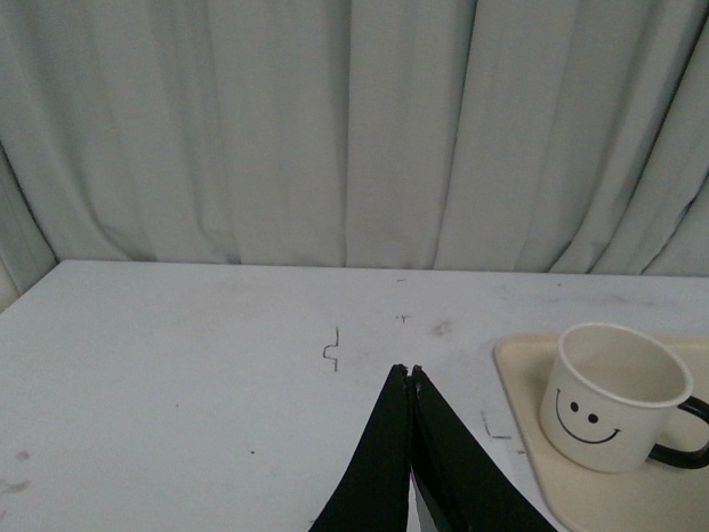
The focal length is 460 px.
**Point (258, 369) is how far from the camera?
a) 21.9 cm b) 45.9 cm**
b) 45.9 cm

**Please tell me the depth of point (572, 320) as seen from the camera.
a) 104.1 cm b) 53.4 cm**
b) 53.4 cm

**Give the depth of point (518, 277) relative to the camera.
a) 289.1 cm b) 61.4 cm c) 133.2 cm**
b) 61.4 cm

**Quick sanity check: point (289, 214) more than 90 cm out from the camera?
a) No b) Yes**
a) No

